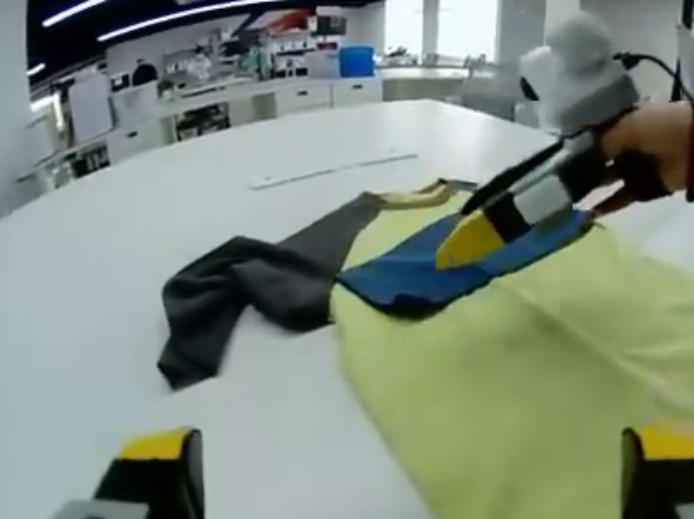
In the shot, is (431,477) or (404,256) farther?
(404,256)

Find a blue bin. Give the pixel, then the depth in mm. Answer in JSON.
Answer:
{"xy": [358, 62], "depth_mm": 2486}

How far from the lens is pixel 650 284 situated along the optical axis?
27.0cm

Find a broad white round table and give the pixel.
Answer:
[38, 309]

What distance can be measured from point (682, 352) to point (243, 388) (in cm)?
34.6

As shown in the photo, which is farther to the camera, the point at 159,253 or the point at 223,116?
the point at 223,116

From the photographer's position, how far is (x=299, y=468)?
0.177 meters

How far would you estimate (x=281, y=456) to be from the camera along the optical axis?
18.4cm

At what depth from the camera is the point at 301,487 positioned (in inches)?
6.56

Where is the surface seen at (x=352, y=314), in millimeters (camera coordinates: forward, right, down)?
(277, 4, 43)

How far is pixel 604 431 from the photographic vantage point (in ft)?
0.529

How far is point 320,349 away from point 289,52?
6.260m

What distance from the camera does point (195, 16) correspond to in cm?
501.5

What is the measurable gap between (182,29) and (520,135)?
265.29 inches

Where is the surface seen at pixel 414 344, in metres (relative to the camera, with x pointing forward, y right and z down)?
(0.248, 0.047, 0.060)

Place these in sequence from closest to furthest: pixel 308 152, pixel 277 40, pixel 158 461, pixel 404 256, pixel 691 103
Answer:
pixel 158 461
pixel 691 103
pixel 404 256
pixel 308 152
pixel 277 40

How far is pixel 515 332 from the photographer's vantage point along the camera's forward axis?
24.5cm

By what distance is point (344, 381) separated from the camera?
0.229 m

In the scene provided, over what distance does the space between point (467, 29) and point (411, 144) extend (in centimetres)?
568.4
